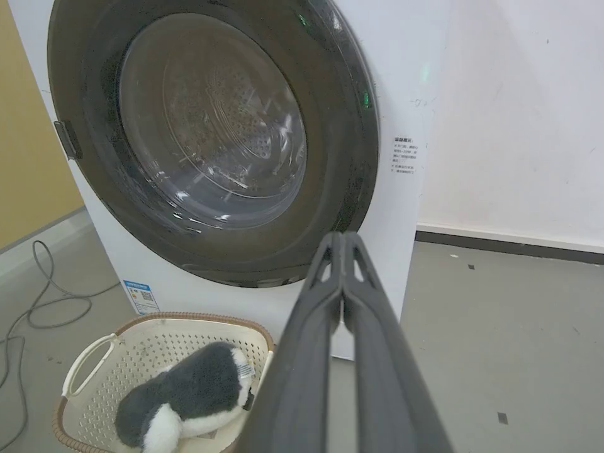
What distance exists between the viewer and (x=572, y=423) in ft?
1.65

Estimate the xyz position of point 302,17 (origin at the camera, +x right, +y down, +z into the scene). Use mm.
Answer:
(0, -209, 303)

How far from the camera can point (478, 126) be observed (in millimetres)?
775

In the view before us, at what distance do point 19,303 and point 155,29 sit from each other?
0.91 metres

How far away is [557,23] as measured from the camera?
2.004 feet

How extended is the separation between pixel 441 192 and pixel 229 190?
65.8cm

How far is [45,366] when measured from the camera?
71.7 centimetres

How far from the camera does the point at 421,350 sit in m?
0.67

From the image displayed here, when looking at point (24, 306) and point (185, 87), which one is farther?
point (24, 306)

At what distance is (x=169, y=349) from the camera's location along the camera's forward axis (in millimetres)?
641

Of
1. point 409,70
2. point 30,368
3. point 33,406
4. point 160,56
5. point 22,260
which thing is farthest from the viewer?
point 22,260

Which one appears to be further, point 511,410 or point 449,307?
point 449,307

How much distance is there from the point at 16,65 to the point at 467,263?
146.9 centimetres

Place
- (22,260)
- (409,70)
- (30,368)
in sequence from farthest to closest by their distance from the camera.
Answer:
(22,260) > (30,368) > (409,70)

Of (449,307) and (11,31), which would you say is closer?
(449,307)

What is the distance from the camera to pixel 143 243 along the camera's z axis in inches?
22.60

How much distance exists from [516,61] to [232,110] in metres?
0.69

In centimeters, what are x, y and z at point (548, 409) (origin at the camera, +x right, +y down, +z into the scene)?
(47.5, 35.6, 53.1)

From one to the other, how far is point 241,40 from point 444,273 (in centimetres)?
80.1

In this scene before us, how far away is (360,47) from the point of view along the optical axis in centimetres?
33.4

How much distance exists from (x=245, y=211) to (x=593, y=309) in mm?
919

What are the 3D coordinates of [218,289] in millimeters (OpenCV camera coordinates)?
(-165, 126, 633)

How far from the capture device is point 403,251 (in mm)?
452
